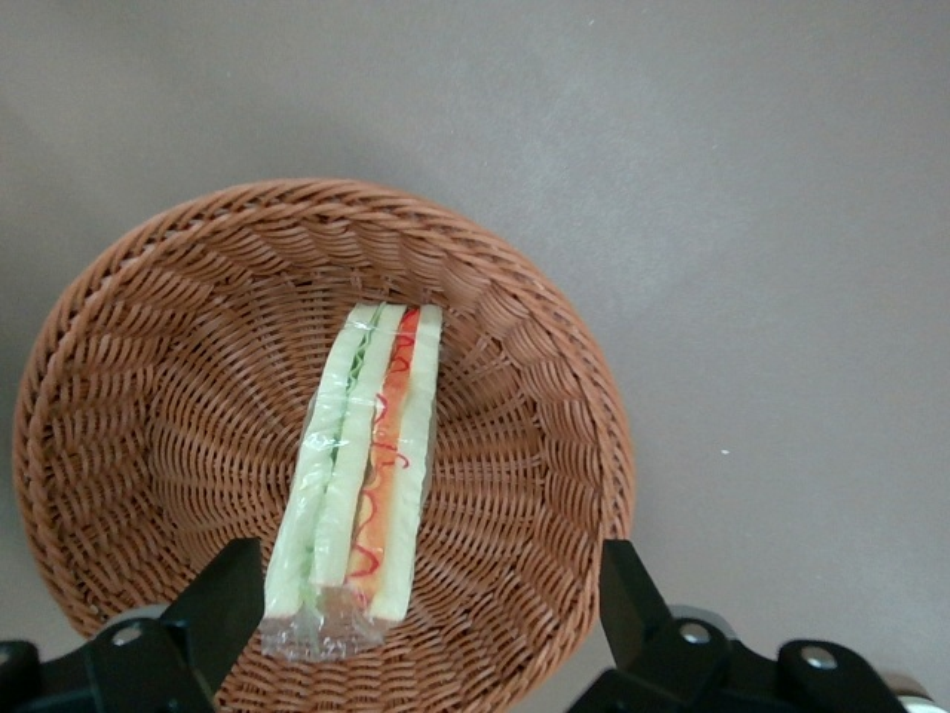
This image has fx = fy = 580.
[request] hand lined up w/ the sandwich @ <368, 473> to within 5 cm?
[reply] yes
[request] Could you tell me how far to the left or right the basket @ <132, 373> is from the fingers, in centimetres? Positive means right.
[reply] -16
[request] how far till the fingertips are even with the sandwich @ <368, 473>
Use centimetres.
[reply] 6
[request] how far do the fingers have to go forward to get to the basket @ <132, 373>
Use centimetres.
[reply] 14
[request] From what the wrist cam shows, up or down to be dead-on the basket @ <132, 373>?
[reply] up
